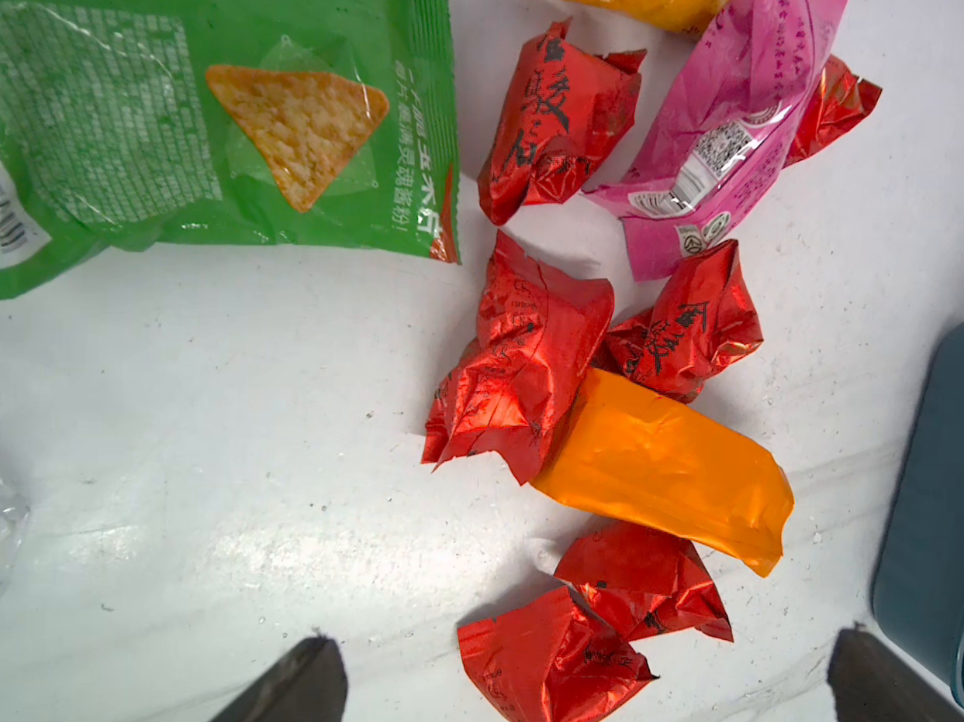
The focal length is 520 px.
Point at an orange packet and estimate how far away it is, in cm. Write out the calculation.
Pixel: (646, 465)
Edges: (652, 527), (700, 414)
Size in pixels = sqrt((700 - 652)^2 + (527 - 414)^2) = 123 px
Real size: about 4.8 cm
Depth = focal length * real size / size in pixels = 520 * 4.8 / 123 = 20.3 cm
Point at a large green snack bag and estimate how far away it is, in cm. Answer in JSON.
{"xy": [185, 58], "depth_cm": 12.5}
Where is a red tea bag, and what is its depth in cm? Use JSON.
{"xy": [547, 658], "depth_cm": 21.4}
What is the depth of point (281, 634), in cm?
19.9
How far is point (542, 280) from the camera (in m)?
0.203
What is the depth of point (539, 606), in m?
0.228
